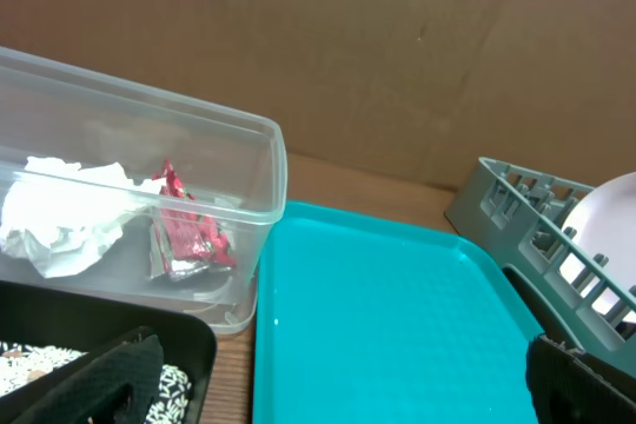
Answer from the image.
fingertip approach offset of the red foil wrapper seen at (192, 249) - 6.4 inches
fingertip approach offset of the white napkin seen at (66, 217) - 5.6 inches
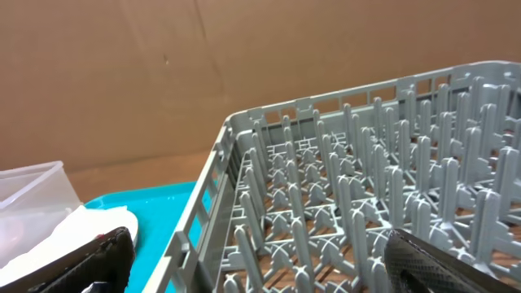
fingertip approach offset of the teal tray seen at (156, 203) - 12.5 inches
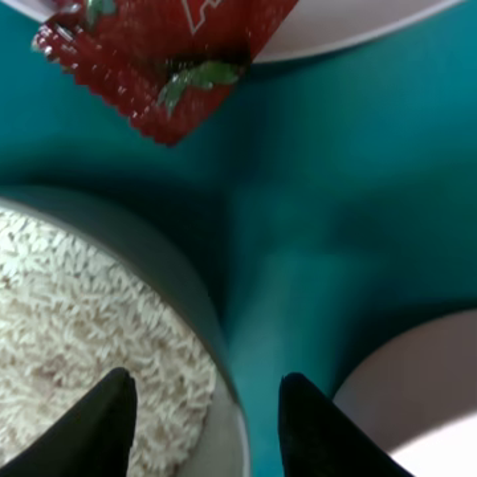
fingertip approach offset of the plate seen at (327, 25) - 1.3 inches
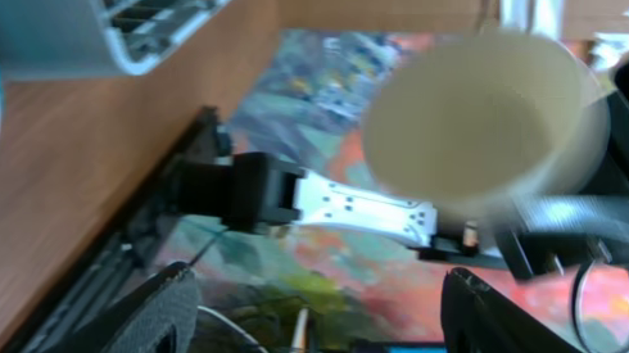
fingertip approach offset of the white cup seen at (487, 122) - 3.7 inches
